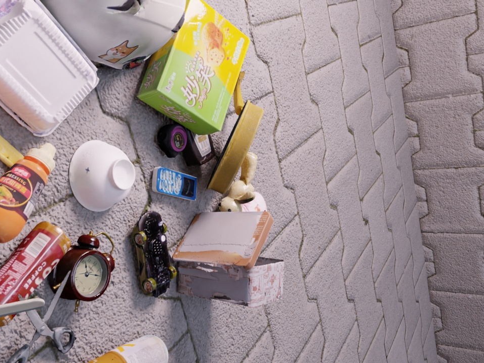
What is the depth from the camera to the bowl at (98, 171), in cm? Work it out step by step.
Edges: (100, 140), (100, 212)
True size across the line of sight ≈ 11.5 cm
Size in pixels = 212 - 140 = 72 px
Focal length ≈ 460 px
Distance from the camera = focal length × true size / size in pixels = 460 × 11.5 / 72 = 73.5 cm
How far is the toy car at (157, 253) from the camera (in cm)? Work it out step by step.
Edges: (145, 212), (161, 294)
True size across the line of sight ≈ 15.1 cm
Size in pixels = √((161 - 145)² + (294 - 212)²) = 84 px
Distance from the camera = focal length × true size / size in pixels = 460 × 15.1 / 84 = 82.7 cm
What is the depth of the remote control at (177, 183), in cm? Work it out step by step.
Edges: (152, 178), (196, 189)
True size across the line of sight ≈ 8.9 cm
Size in pixels = √((196 - 152)² + (189 - 178)²) = 45 px
Distance from the camera = focal length × true size / size in pixels = 460 × 8.9 / 45 = 91.0 cm
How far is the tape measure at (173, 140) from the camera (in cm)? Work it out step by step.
Edges: (171, 123), (171, 157)
True size across the line of sight ≈ 6.5 cm
Size in pixels = 157 - 123 = 34 px
Distance from the camera = focal length × true size / size in pixels = 460 × 6.5 / 34 = 87.9 cm
